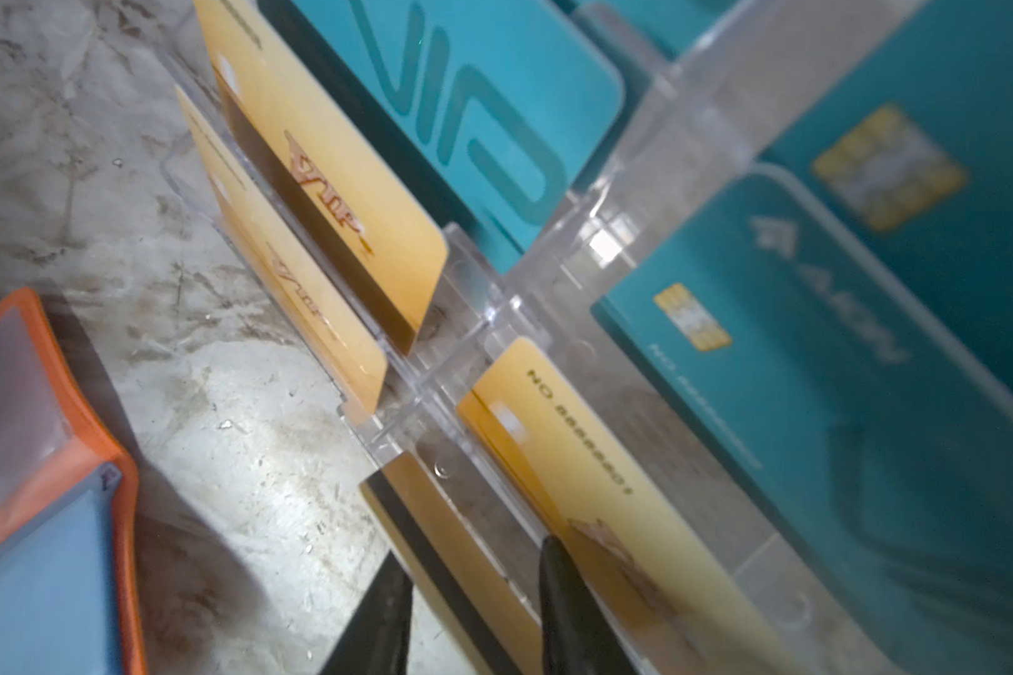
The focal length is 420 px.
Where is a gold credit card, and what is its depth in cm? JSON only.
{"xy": [374, 230], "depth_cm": 8.9}
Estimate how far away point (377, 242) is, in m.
0.09
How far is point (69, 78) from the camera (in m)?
0.17
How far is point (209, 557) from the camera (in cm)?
14.4
